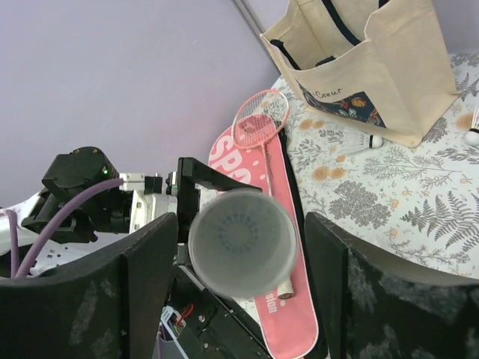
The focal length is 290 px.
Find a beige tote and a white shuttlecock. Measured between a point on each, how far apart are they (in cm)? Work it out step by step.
Beige tote: at (383, 76), depth: about 46.7 cm
White shuttlecock: at (356, 141), depth: about 60.9 cm
Offset across the image: about 8.6 cm
Depth offset = 60.9 - 46.7 = 14.2 cm
Distance = sqrt(offset across the image^2 + depth offset^2) = sqrt(8.6^2 + 14.2^2) = 16.6 cm
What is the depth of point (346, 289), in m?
0.086
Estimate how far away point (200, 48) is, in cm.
86.8
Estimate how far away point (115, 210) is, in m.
0.339
